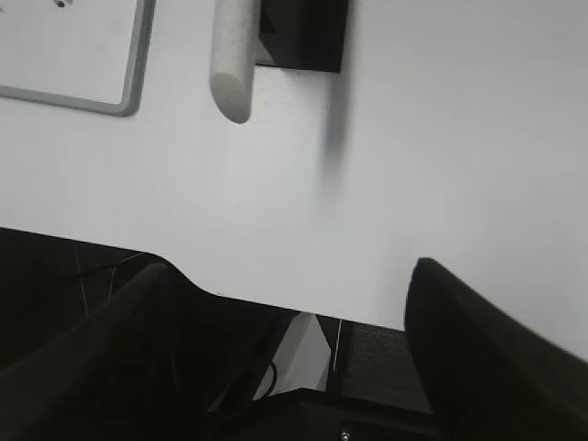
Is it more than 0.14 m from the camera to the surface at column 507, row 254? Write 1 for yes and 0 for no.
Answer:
1
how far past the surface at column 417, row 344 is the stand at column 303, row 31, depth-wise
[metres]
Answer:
roughly 0.217 m
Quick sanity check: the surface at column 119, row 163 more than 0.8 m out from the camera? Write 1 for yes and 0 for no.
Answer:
0
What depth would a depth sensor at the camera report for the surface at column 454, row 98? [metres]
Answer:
roughly 0.330 m
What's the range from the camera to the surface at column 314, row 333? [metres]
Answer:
roughly 0.892 m
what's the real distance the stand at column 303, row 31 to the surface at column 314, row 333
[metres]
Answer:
roughly 0.681 m
